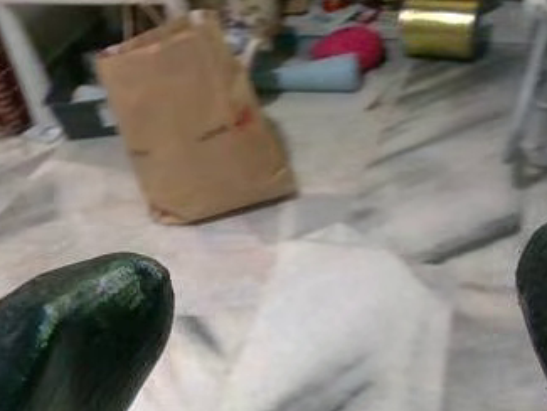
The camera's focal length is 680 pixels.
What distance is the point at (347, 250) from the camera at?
approx. 115.0 centimeters
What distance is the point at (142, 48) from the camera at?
approx. 110.6 centimeters
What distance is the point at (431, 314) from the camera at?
approx. 102.7 centimeters
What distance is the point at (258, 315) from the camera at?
approx. 106.5 centimeters
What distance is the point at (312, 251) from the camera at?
approx. 115.9 centimeters
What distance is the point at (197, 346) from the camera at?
approx. 103.2 centimeters
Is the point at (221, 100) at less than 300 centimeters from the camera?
yes
